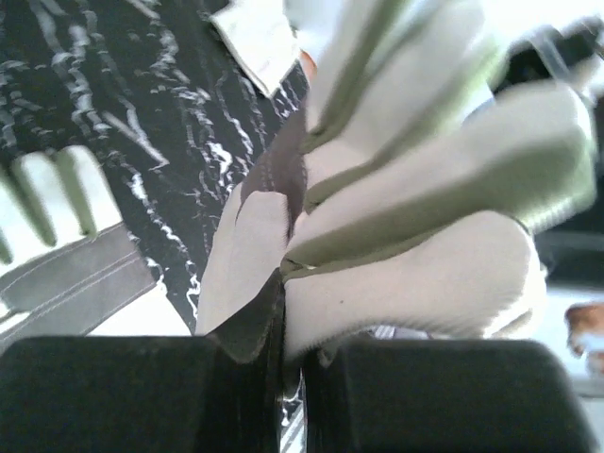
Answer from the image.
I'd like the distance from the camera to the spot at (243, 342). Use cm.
around 7.6 cm

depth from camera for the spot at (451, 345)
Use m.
around 0.034 m

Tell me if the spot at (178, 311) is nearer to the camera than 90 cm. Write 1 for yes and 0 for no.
1

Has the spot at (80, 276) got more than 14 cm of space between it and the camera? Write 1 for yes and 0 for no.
1

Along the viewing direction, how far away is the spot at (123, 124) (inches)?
around 15.4 in

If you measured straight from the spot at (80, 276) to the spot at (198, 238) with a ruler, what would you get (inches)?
around 5.3 in

